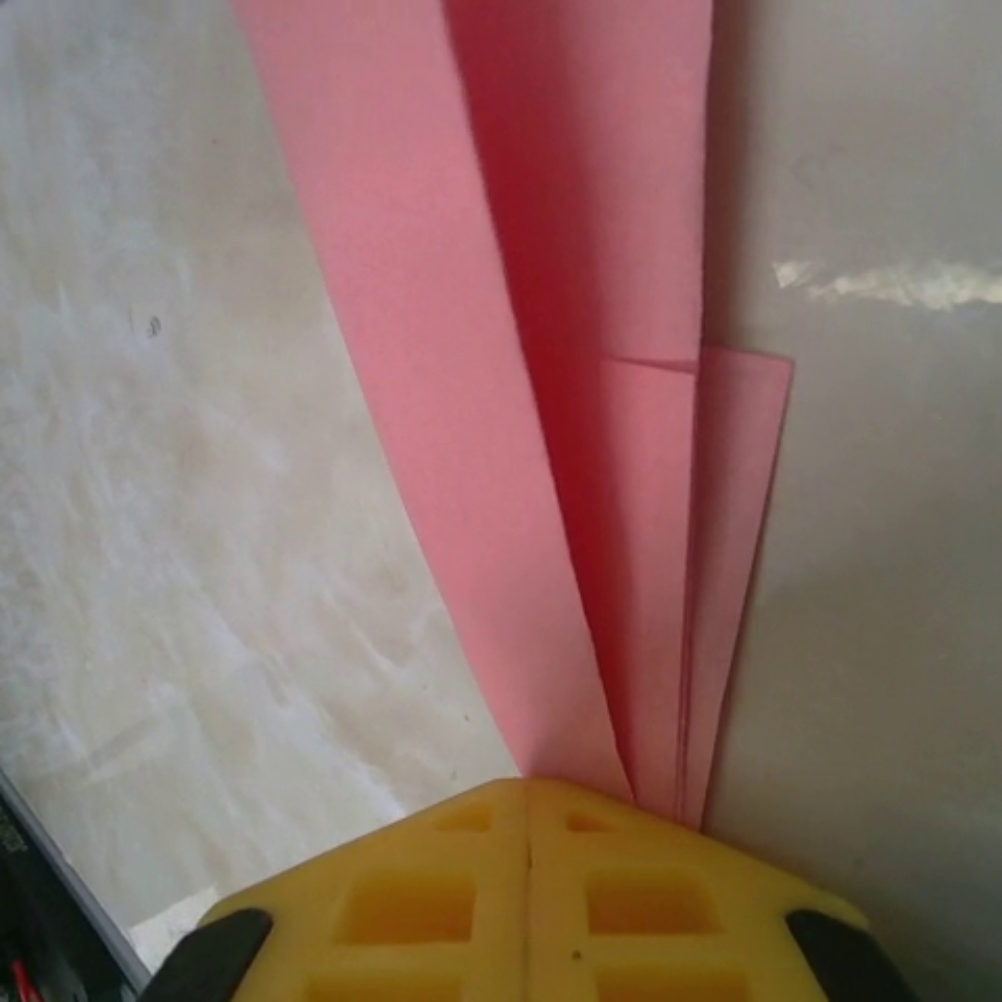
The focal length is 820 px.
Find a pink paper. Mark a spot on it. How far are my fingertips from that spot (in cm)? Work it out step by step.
Where the fingertips would meet: pixel (536, 820), depth ≈ 9.3 cm
Pink paper: pixel (746, 387), depth ≈ 6.6 cm
Forward = object depth - fingertip depth = 6.6 - 9.3 = -2.7 cm
Right of the fingertips ≈ 1.7 cm
Down from the fingertips ≈ -4.5 cm
Straight-line distance = √(forward² + right² + down²) = √((-2.7)² + 1.7² + (-4.5)²) = 5.5 cm
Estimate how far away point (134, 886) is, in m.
0.216
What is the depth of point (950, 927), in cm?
6.2
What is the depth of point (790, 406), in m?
0.064
